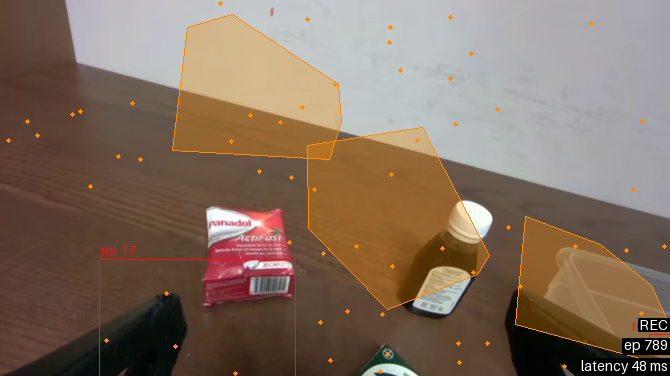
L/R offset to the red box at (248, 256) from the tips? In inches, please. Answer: left: 2.8 inches
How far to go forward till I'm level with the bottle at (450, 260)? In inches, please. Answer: 5.8 inches
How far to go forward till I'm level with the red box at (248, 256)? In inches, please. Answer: 5.9 inches
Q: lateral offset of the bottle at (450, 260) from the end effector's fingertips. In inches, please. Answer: right: 3.5 inches
